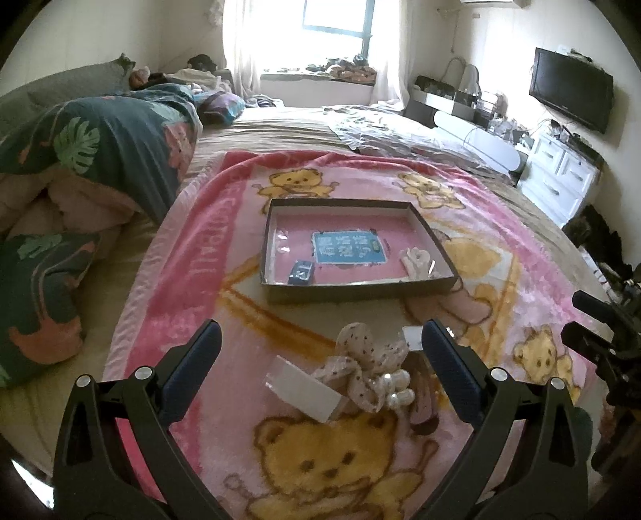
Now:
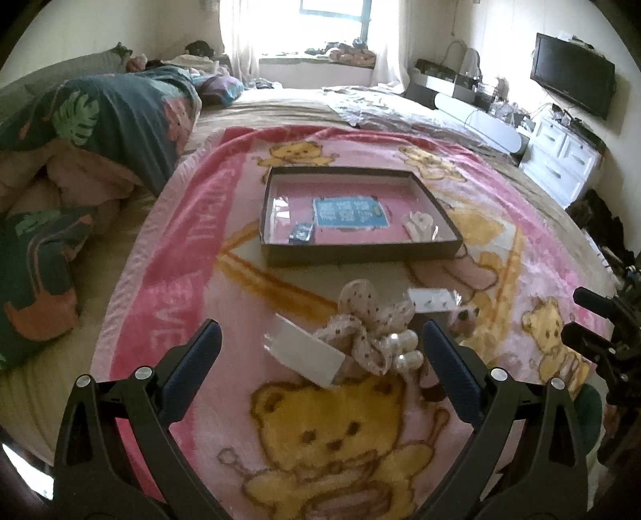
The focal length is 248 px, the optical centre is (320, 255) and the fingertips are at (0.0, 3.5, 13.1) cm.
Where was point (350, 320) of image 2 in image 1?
[346, 362]
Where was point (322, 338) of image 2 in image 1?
[320, 379]
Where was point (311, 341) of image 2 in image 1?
[309, 382]
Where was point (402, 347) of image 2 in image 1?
[395, 386]
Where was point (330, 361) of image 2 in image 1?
[327, 399]
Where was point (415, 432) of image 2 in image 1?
[405, 461]
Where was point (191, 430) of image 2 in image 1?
[198, 457]
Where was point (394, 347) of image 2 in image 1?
[387, 386]
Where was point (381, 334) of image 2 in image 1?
[376, 374]
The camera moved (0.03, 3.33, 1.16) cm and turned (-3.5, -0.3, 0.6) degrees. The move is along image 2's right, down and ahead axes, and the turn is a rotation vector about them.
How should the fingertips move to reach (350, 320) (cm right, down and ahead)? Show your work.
Same point in image 1: (346, 362)
Lens distortion: too large to triangulate
Depth by eye: about 23.9 cm
Right of the camera: about 3.0 cm
Down from the camera: about 6.6 cm
Offset = (right, down, depth) - fingertips = (3.0, 6.6, 23.9) - (0.0, 3.5, 13.1) = (3.0, 3.1, 10.8) cm
Would the fingertips close on that exact spot? no
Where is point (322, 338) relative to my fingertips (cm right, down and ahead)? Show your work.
Same point in image 1: (320, 379)
Lens distortion: too large to triangulate
Depth by eye: about 23.0 cm
Right of the camera: about 0.2 cm
Down from the camera: about 8.1 cm
Offset = (right, down, depth) - fingertips = (0.2, 8.1, 23.0) - (0.0, 3.5, 13.1) = (0.2, 4.6, 9.9) cm
Would the fingertips close on that exact spot? no
